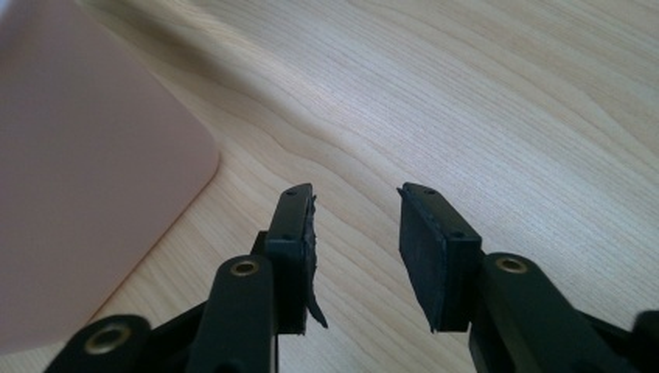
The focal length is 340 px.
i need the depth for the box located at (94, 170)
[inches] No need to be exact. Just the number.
5
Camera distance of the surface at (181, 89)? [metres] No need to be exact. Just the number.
0.22
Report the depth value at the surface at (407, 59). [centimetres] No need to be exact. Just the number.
20
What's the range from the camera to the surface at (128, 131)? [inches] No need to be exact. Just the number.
5
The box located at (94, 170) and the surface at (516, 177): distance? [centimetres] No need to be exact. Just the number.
20
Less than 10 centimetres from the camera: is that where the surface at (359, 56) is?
no
